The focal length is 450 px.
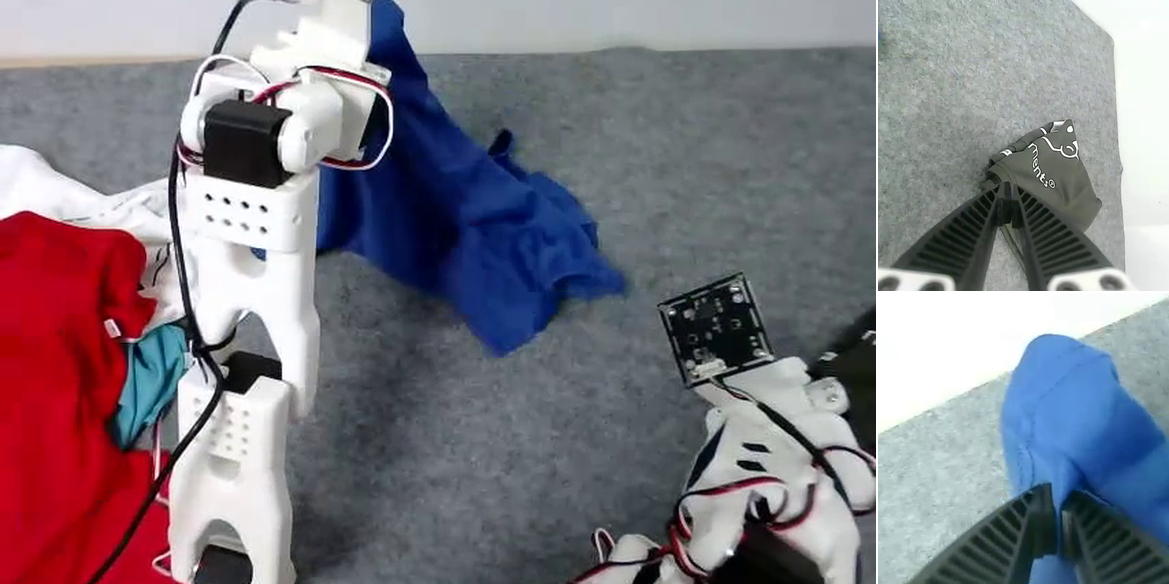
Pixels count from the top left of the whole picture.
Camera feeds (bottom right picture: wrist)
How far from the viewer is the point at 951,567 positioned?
99mm

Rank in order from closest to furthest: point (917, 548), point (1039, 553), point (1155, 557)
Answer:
point (1155, 557) → point (1039, 553) → point (917, 548)

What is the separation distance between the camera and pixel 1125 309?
0.42 meters

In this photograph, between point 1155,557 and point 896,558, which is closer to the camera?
point 1155,557

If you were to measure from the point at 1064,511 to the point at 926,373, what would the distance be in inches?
12.28

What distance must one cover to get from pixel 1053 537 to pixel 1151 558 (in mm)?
34

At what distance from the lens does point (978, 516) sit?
37.0 cm

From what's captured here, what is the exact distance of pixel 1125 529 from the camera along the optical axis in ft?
0.36

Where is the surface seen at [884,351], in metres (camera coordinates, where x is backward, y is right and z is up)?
(-0.381, -0.110, 0.070)

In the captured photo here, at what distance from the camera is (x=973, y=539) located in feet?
0.35

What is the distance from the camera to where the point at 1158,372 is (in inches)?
15.11

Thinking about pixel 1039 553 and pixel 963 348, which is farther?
pixel 963 348

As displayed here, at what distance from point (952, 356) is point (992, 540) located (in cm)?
31.6

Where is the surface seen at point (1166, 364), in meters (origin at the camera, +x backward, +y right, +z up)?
(-0.385, 0.125, 0.065)

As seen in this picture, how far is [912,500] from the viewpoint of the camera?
1.293 ft

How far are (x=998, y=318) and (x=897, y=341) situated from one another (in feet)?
0.27

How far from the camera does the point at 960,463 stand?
1.308 ft

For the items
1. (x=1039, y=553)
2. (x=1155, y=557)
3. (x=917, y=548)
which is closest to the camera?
(x=1155, y=557)

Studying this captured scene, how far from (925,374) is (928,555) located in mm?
153

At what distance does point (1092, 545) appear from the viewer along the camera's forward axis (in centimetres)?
10.6

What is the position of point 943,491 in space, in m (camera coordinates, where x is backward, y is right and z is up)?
(-0.390, -0.065, -0.043)

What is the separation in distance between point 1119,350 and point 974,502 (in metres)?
0.18

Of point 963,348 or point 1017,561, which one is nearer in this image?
point 1017,561
